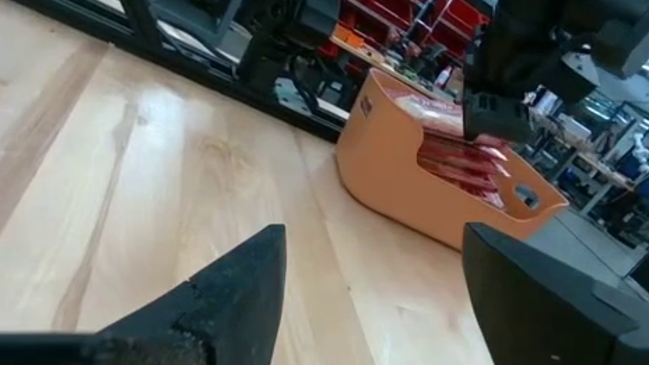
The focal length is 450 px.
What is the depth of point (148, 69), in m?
0.498
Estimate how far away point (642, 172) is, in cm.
453.3
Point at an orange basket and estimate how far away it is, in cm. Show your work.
Pixel: (385, 176)
Opposite edges: (347, 121), (531, 234)
Size in pixels = √((531 − 347)² + (234 − 121)²) = 216 px
Actual size ≈ 25.3 cm
Distance from the camera = focal length × actual size / size in pixels = 450 × 25.3 / 216 = 52.7 cm
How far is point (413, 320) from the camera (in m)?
0.369
